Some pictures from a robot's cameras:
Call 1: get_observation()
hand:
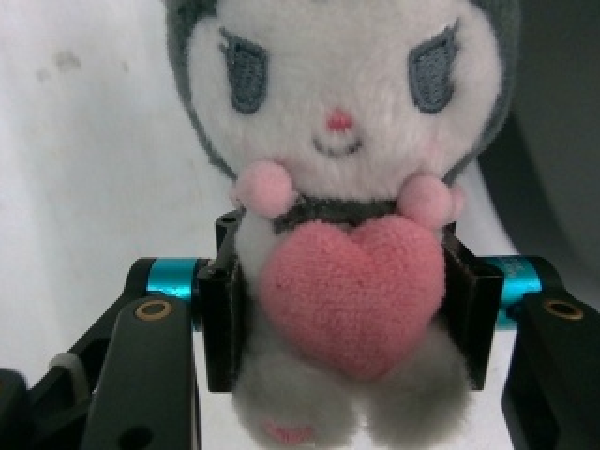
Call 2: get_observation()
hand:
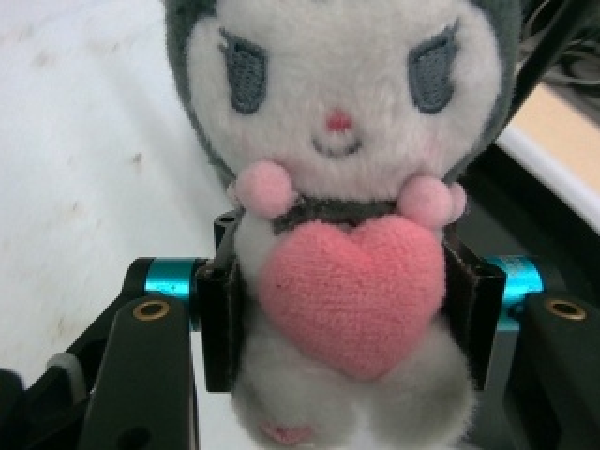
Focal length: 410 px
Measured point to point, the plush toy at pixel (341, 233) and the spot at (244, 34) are 0.04 m apart.
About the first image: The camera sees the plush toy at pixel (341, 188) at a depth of 0.07 m.
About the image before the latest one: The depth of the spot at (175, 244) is 0.14 m.
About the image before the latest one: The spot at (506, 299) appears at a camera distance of 0.08 m.
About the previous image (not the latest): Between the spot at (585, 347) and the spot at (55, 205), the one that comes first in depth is the spot at (585, 347).
